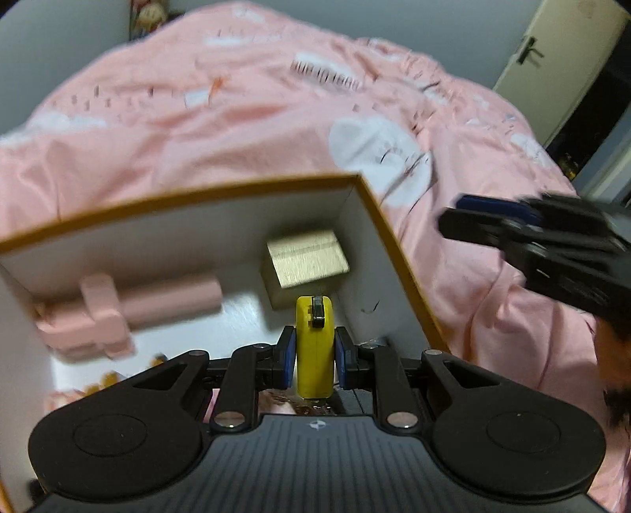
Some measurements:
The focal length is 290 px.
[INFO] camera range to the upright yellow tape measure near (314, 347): 13.2cm.
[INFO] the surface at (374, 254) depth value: 22.2cm.
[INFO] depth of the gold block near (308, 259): 23.4cm.
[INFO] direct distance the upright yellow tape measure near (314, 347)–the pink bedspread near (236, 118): 32.6cm.
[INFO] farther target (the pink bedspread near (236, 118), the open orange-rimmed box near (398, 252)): The pink bedspread.
